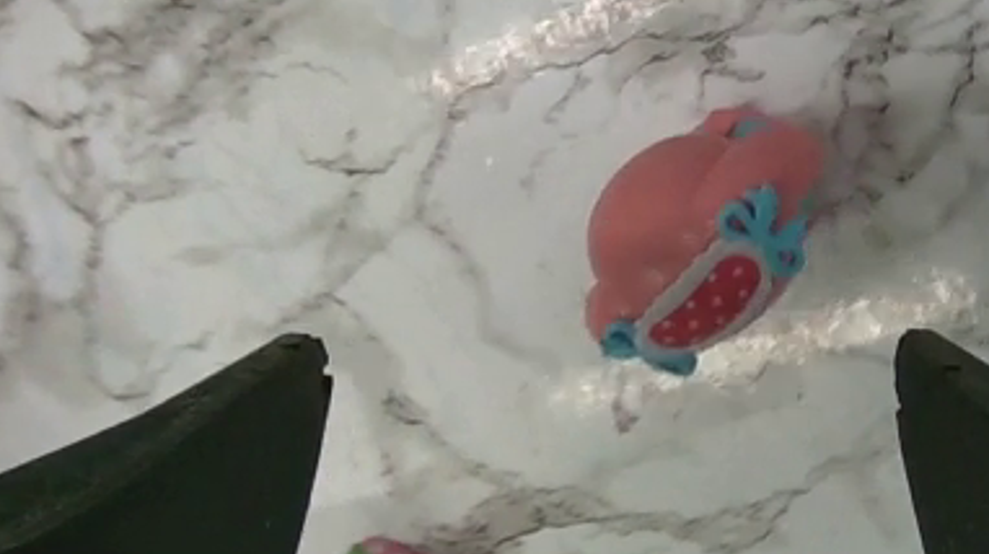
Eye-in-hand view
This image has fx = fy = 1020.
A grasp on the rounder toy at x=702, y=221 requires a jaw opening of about 0.041 m.
